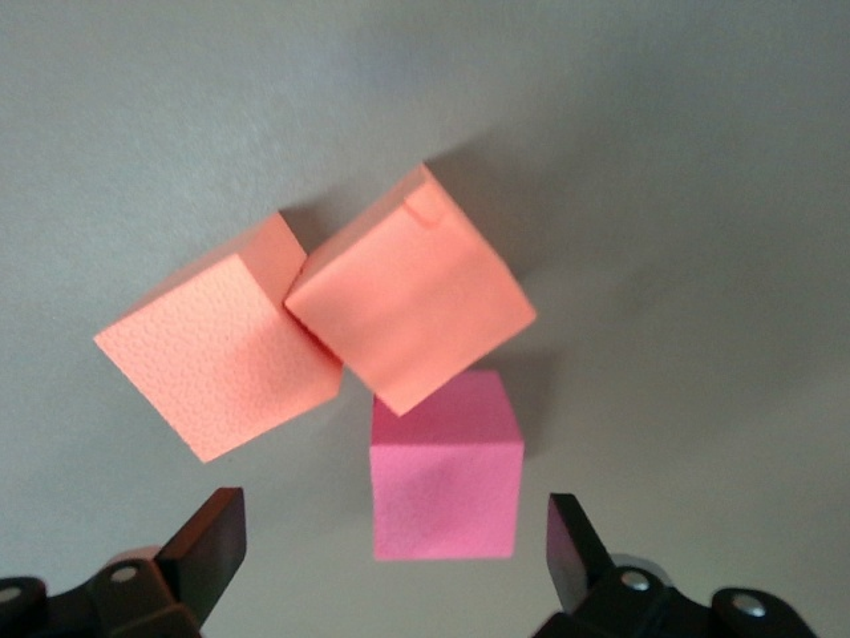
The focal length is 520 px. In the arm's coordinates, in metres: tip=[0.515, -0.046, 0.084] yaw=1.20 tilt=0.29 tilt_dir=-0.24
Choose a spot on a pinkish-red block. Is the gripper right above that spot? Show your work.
Pinkish-red block: pixel (446, 459)
Going straight down, the gripper lands at: (398, 454)
Error right in the picture: about 0.019 m
Error up in the picture: about -0.004 m
Picture right, in the arm's axes = (cos(yaw), sin(yaw)) = (cos(1.20), sin(1.20)) = (0.362, 0.932)
Picture up, in the arm's axes = (-sin(yaw), cos(yaw)) = (-0.932, 0.362)
Move = error right * picture right + error up * picture up = 0.019 * (0.362, 0.932) + (-0.004) * (-0.932, 0.362) = (0.011, 0.016) m
Target = tip + move = (0.515, -0.046) + (0.011, 0.016) = (0.526, -0.030) m
Length of the move = sqrt(0.011^2 + 0.016^2) = 0.019 m
Lined up (within 0.02 m)? 0.019 < 0.02, so yes
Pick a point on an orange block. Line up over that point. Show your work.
Orange block: pixel (405, 293)
Going straight down, the gripper lands at: (398, 454)
Error right in the picture: about 0.005 m
Error up in the picture: about 0.066 m
Picture right, in the arm's axes = (cos(yaw), sin(yaw)) = (cos(1.20), sin(1.20)) = (0.362, 0.932)
Picture up, in the arm's axes = (-sin(yaw), cos(yaw)) = (-0.932, 0.362)
Move = error right * picture right + error up * picture up = 0.005 * (0.362, 0.932) + 0.066 * (-0.932, 0.362) = (-0.060, 0.029) m
Target = tip + move = (0.515, -0.046) + (-0.060, 0.029) = (0.455, -0.017) m
Length of the move = sqrt((-0.060)^2 + 0.029^2) = 0.067 m
Lined up before the move (within 0.02 m)? 0.067 >= 0.02, so no
